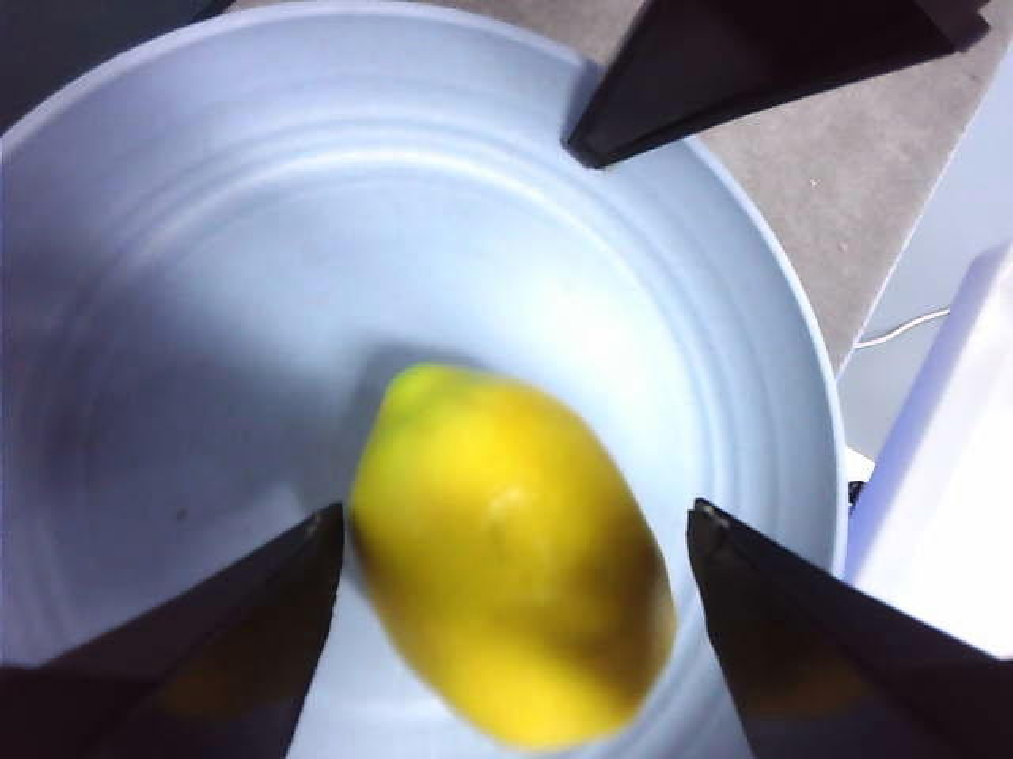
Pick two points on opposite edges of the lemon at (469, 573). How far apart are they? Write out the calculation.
Actual span ≈ 5.4 cm
Edge pixels: (382, 621), (629, 488)
Span in the image = √((629 − 382)² + (621 − 488)²) = 281 px
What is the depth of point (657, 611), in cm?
13.3
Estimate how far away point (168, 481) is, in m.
0.17
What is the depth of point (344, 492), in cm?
19.7
